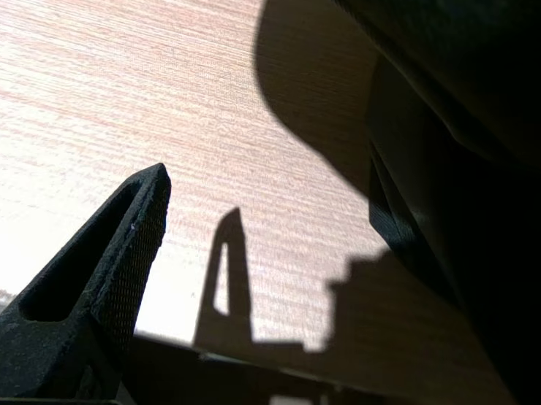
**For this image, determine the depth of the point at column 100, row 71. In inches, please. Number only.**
7.4

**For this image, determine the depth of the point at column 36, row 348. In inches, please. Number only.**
2.9

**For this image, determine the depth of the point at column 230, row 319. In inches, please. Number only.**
6.2

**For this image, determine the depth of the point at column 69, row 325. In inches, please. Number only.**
3.1

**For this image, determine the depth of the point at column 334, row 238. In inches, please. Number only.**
6.7

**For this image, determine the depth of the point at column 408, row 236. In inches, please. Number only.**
6.1

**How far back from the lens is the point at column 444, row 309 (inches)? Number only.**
6.4

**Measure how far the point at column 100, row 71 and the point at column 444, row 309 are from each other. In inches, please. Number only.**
6.2

